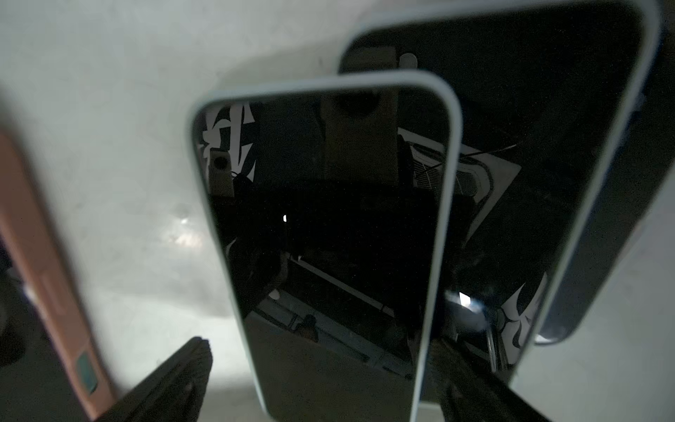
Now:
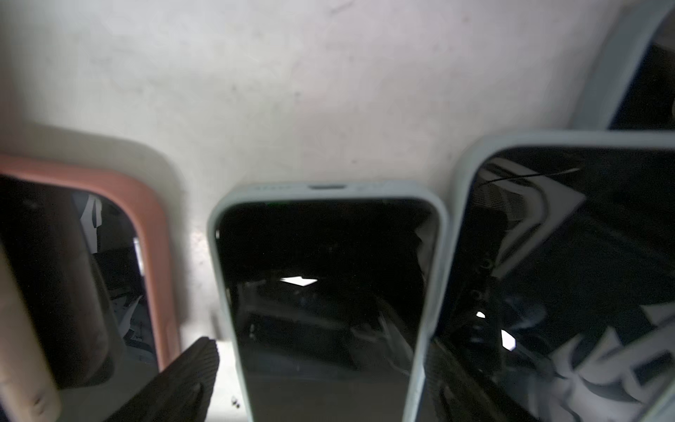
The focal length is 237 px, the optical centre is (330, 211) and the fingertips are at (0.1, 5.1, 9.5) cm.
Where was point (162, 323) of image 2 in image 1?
[39, 274]
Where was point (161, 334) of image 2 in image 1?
[42, 292]
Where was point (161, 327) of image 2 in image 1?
[40, 281]
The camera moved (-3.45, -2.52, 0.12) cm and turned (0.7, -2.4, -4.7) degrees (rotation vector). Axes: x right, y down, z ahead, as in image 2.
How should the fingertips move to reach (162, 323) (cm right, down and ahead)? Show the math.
Match in image 1: (39, 274)
Lens distortion: small
With the camera's turn undone = (39, 274) rotated by (-0.7, 2.4, 4.7) degrees = (58, 251)
Parallax in x = 58 - 162 = -104 px
Pixels from centre = 58 - 330 = -272 px
Depth = (focal length * move right - pixels from centre * move ahead) / parallax = (237 * (-3.45) - (-272) * 0.12) / (-104) = (-817.65 - (-32.64)) / (-104) = -785.01 / (-104) = 7.5 cm
Right of the camera: about -5.4 cm
Down from the camera: about 3.3 cm
Offset = (right, down, depth) - fingertips = (-5.4, 3.3, 7.5) - (0.1, 5.1, 9.5) = (-5.5, -1.8, -2.0) cm
Between the fingers? no
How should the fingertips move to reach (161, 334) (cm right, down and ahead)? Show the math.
Match in image 1: (42, 292)
Lens distortion: small
With the camera's turn undone = (42, 292) rotated by (-0.7, 2.4, 4.7) degrees = (59, 269)
Parallax in x = 59 - 161 = -102 px
Pixels from centre = 59 - 330 = -271 px
Depth = (focal length * move right - pixels from centre * move ahead) / parallax = (237 * (-3.45) - (-271) * 0.12) / (-102) = (-817.65 - (-32.52)) / (-102) = -785.13 / (-102) = 7.7 cm
Right of the camera: about -5.5 cm
Down from the camera: about 3.7 cm
Offset = (right, down, depth) - fingertips = (-5.5, 3.7, 7.7) - (0.1, 5.1, 9.5) = (-5.6, -1.4, -1.8) cm
Between the fingers? no
